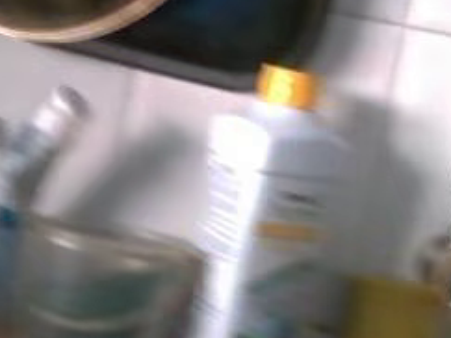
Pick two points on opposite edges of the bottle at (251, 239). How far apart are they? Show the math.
Actual size ≈ 8.2 cm
Endpoints: (202, 233), (324, 249)
Apparent size = √((324 - 202)² + (249 - 233)²) = 123 px
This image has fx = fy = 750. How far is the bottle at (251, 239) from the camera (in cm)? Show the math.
Depth = focal length · actual size / apparent size = 750 · 8.2 / 123 = 50.0 cm
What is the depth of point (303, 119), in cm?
49.0
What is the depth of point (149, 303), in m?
0.477
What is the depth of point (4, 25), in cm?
54.9
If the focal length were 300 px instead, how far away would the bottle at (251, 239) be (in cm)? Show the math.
Depth = focal length · actual size / apparent size = 300 · 8.2 / 123 = 20.0 cm
